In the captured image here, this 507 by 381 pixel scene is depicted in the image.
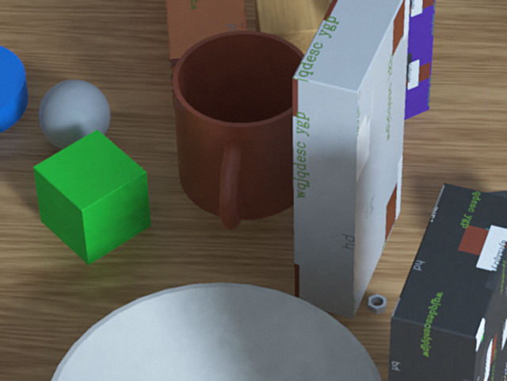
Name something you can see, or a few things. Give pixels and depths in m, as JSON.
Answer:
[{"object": "box", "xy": [348, 149], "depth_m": 1.026}, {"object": "nut", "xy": [379, 300], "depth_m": 1.127}]

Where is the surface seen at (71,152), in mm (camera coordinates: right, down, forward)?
(-104, -22, 1151)

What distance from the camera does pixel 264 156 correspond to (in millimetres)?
1139

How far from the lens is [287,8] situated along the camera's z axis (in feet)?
4.056

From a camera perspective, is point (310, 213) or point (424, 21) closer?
point (310, 213)

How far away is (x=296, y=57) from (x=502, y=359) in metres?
0.261

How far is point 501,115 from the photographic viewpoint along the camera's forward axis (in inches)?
48.43

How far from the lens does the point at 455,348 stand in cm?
87.7

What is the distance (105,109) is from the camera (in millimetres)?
1198

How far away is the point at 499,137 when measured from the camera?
1217 mm

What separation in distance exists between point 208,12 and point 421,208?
0.187 m

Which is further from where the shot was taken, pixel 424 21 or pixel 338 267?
pixel 424 21

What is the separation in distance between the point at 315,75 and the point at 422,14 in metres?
0.186

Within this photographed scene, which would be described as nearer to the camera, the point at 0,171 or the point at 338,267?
the point at 338,267

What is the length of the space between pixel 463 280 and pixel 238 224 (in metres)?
0.264

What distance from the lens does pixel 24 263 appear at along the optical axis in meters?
1.155

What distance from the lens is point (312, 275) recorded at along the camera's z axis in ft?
3.631

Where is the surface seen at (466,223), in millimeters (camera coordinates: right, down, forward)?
(97, 15, 914)
